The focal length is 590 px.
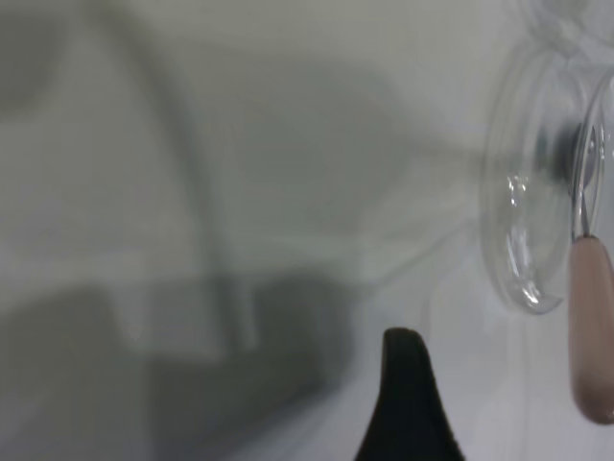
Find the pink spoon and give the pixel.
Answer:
(590, 327)

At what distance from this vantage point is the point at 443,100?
15.8cm

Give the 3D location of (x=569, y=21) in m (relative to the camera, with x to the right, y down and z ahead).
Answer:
(0.093, -0.078, 0.215)

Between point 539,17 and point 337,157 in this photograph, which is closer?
point 337,157

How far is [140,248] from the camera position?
0.10 m

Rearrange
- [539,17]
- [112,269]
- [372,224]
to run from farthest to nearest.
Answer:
[539,17] > [372,224] > [112,269]

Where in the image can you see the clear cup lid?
(523, 226)

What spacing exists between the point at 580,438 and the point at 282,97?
0.26 metres

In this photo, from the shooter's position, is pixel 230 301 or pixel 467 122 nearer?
pixel 230 301

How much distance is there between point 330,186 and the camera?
0.13m

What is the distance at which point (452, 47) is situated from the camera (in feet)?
0.52

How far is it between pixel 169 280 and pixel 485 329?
0.13m

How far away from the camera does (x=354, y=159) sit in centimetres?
13.2

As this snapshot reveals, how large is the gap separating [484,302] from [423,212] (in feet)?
0.17

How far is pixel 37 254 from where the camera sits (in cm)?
8.6

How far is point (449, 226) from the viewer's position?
0.17 m

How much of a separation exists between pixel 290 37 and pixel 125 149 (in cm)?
4.2

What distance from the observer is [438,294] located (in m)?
0.17

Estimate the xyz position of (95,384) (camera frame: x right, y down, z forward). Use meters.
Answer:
(-0.035, 0.024, 0.095)
